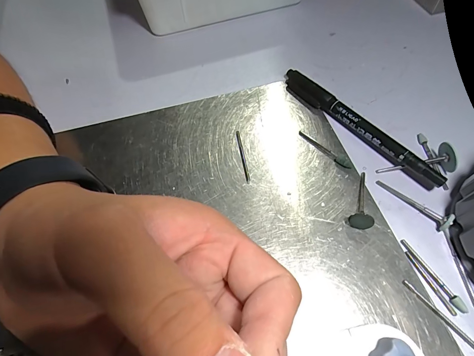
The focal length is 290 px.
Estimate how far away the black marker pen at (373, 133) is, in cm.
20.9
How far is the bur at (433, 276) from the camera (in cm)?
16.2
